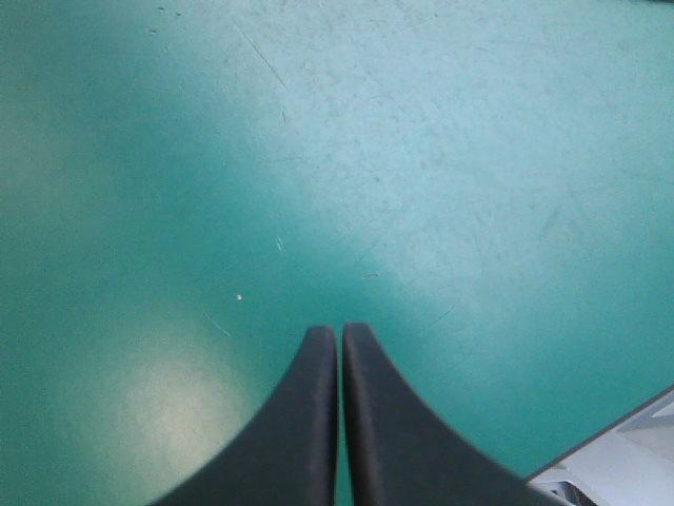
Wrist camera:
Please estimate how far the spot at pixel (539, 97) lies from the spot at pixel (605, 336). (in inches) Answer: 5.2 inches
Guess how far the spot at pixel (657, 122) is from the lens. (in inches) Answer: 11.0 inches
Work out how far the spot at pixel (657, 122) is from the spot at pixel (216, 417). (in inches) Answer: 11.2 inches
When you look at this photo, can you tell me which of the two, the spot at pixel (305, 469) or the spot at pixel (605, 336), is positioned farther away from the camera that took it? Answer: the spot at pixel (605, 336)
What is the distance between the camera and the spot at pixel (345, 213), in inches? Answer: 11.3 inches
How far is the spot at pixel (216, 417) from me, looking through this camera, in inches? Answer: 11.1 inches
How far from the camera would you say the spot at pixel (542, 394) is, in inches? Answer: 10.8 inches
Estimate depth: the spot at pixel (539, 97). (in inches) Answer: 11.2 inches
